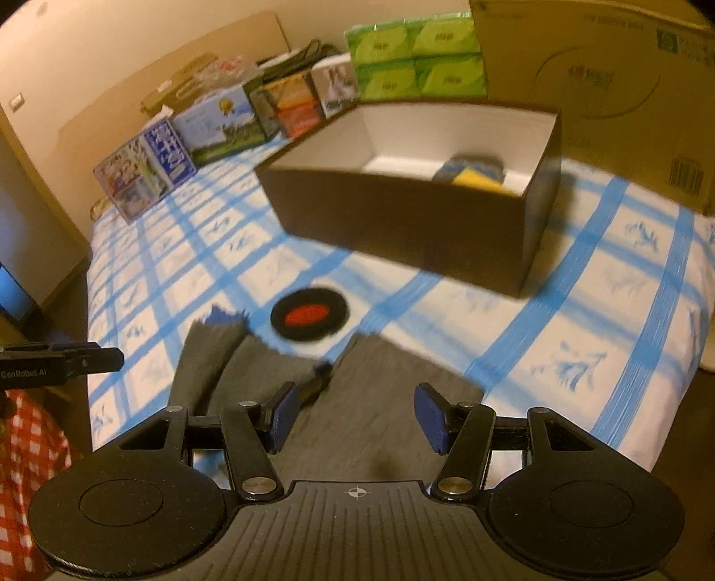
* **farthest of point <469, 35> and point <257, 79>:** point <257, 79>
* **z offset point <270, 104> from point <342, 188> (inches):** 16.6
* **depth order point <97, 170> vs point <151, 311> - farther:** point <97, 170>
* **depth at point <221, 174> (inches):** 31.6
